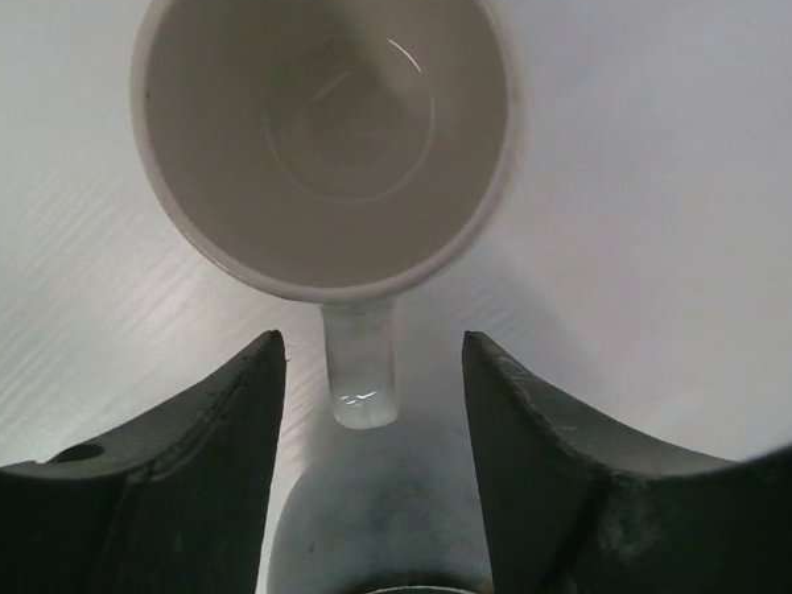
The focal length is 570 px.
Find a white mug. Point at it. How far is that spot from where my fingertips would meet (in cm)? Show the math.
Where the fingertips would meet: at (372, 346), depth ~ 14.9 cm
White mug: at (324, 89), depth ~ 18.5 cm
Forward = object depth - fingertip depth = 18.5 - 14.9 = 3.6 cm
Right of the fingertips ~ -1.6 cm
Down from the fingertips ~ -8.0 cm
Total distance = sqrt(forward**2 + right**2 + down**2) = sqrt(3.6**2 + (-1.6)**2 + (-8.0)**2) = 8.9 cm
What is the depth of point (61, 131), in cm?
19.8
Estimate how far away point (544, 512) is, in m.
0.074
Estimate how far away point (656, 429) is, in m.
0.225
